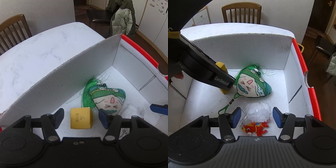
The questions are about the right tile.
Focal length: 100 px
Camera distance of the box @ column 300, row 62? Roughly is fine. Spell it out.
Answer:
Fourteen centimetres
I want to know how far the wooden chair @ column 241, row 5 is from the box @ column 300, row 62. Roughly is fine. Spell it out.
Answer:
One hundred three centimetres
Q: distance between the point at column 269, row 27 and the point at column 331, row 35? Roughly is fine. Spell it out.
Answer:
Two hundred sixty centimetres
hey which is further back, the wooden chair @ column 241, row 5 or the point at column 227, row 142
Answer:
The wooden chair @ column 241, row 5
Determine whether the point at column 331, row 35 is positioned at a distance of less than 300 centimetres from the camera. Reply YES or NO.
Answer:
YES
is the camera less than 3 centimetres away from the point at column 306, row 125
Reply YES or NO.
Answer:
NO
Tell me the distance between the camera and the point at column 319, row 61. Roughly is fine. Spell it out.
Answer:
One hundred thirty-four centimetres
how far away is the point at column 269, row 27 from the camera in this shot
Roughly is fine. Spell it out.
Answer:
Forty-one centimetres
